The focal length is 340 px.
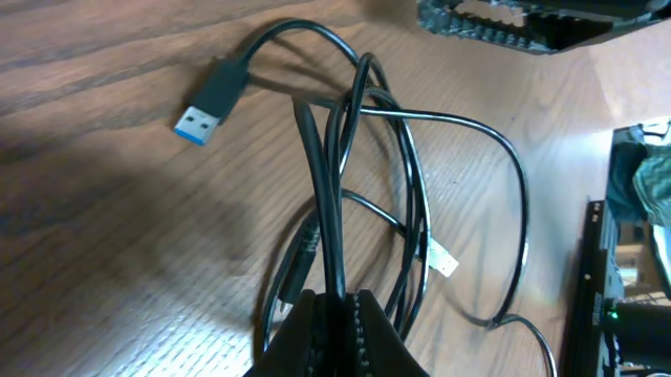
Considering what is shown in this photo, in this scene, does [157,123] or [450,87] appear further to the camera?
[450,87]

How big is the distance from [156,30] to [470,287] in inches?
9.89

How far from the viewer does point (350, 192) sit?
7.31 inches

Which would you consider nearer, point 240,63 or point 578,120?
point 240,63

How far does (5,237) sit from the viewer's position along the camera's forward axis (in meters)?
0.097

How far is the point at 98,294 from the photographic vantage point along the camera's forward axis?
0.356 feet

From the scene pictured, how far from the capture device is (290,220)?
16.1 centimetres

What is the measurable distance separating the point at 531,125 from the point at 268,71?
13.82 inches

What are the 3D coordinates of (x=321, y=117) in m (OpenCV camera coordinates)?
(-0.009, -0.038, 0.184)

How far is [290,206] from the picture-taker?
0.533 ft

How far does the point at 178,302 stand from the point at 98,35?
10.0 centimetres

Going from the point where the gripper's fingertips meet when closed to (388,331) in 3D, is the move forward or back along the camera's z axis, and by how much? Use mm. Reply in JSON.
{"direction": "back", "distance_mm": 26}

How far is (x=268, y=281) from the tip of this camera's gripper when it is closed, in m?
0.061

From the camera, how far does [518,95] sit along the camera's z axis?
389 mm

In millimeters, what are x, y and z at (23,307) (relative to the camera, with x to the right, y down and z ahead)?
(-90, 34, 97)

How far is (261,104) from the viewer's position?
6.33 inches

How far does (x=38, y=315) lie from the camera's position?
3.89 inches

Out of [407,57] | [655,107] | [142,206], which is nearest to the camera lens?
[142,206]

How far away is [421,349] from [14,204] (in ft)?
0.675

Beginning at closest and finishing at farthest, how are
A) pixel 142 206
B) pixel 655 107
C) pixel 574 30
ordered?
1. pixel 142 206
2. pixel 574 30
3. pixel 655 107

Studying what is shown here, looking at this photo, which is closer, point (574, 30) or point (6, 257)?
point (6, 257)

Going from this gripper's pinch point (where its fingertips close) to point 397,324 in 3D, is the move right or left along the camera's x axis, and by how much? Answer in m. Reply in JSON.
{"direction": "right", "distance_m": 0.036}

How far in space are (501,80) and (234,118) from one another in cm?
31.9

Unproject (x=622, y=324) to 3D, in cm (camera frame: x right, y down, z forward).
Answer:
(30.1, 14.3, 35.7)

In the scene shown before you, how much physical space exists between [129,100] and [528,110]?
42.0cm

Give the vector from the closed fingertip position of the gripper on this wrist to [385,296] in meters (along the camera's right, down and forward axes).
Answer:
(0.028, 0.028, 0.100)

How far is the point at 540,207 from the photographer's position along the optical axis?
1.239 ft
